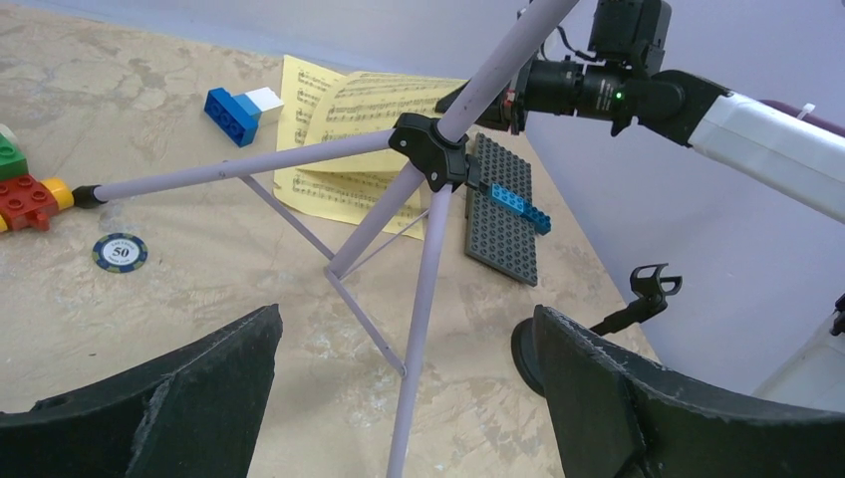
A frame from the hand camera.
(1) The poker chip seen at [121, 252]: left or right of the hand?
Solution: left
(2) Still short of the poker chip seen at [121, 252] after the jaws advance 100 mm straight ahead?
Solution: yes
